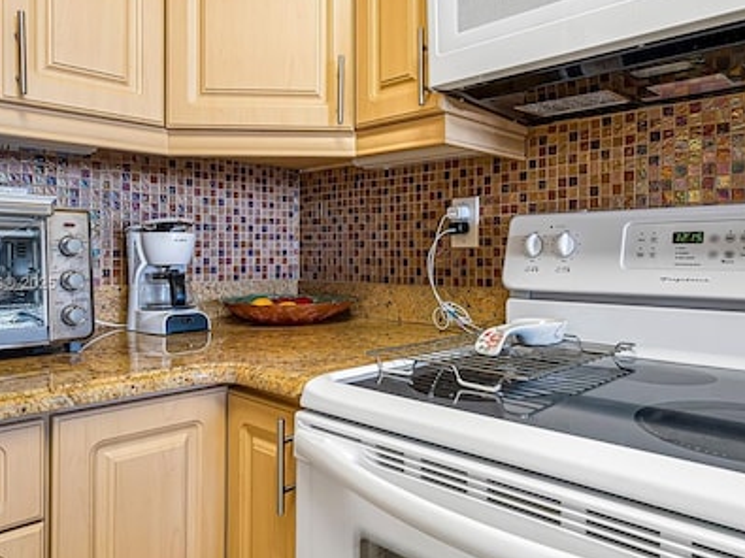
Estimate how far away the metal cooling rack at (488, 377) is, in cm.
94.3
